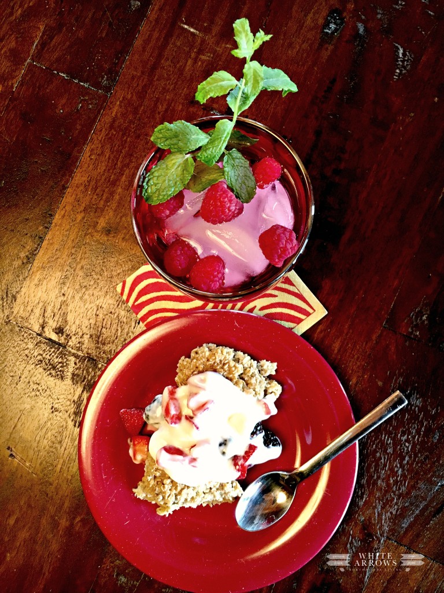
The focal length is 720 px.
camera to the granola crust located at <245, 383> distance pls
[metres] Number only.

0.465

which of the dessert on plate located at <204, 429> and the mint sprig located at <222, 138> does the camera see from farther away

dessert on plate

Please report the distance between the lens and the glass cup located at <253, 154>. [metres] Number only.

0.417

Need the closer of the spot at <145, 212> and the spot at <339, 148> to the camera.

spot at <145, 212>

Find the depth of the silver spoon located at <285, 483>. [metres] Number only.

0.468

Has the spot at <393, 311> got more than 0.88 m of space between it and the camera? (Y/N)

N

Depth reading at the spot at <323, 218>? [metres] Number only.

0.477

